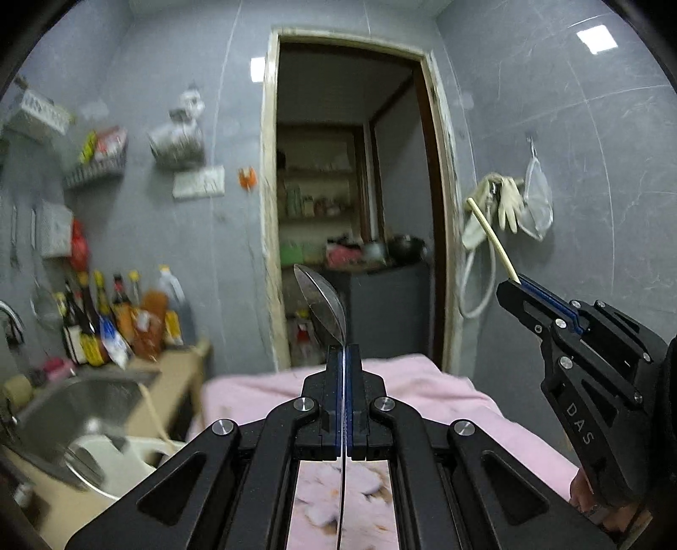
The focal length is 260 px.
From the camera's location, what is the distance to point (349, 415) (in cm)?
8.0

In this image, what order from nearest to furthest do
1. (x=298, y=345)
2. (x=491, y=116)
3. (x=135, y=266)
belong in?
(x=135, y=266)
(x=491, y=116)
(x=298, y=345)

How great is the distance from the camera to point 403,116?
1413 mm

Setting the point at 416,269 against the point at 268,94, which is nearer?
the point at 268,94

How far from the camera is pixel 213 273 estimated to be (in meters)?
0.737

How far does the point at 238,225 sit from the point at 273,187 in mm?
167

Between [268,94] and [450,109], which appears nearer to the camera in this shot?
[268,94]

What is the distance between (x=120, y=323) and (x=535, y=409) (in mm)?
1459

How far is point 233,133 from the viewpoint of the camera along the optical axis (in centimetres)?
69.0

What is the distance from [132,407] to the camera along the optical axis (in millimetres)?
347

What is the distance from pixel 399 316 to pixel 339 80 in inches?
65.18

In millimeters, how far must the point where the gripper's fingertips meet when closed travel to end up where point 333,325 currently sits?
15

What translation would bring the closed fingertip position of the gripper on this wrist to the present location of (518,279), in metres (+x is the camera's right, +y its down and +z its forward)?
(0.109, -0.038, 0.001)

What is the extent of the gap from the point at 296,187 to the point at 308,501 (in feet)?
6.988

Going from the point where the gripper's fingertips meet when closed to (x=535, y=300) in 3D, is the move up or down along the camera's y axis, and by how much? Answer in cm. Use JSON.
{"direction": "up", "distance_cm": 2.7}

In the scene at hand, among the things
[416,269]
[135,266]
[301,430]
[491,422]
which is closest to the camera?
[301,430]

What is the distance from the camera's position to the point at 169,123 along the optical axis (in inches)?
22.28

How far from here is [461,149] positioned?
905 millimetres

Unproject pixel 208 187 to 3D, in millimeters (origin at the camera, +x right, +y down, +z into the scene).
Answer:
(-409, -304, 691)

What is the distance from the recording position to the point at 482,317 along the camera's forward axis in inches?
39.23

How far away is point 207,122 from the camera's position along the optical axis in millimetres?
655

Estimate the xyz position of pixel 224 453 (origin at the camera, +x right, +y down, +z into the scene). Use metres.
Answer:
(-0.032, 0.046, 0.055)

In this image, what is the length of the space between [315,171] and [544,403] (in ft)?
7.050

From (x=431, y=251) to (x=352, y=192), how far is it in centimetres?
108.1

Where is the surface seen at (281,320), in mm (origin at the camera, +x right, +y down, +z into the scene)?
(-194, 114, 835)

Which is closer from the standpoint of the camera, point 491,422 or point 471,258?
point 491,422

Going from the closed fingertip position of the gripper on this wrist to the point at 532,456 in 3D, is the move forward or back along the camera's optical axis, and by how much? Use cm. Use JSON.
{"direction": "forward", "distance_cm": 8.0}
